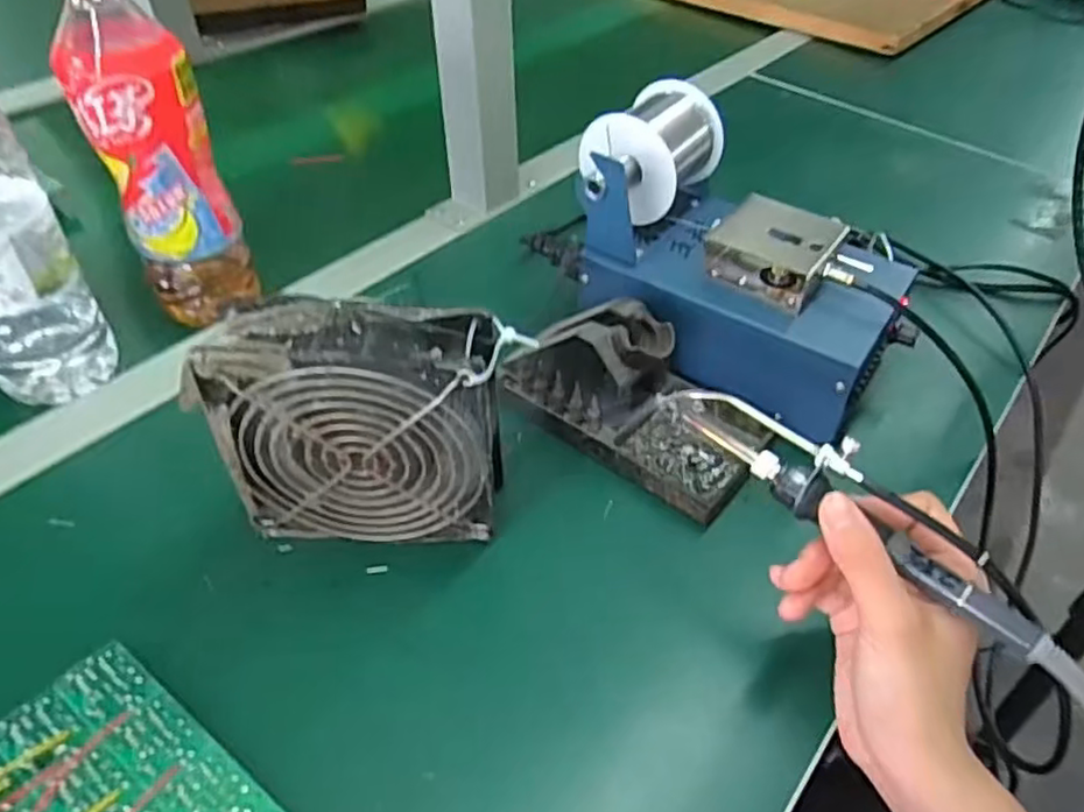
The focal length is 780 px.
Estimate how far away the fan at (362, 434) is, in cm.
36.6
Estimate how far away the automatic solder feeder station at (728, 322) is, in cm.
47.3
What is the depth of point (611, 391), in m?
0.405
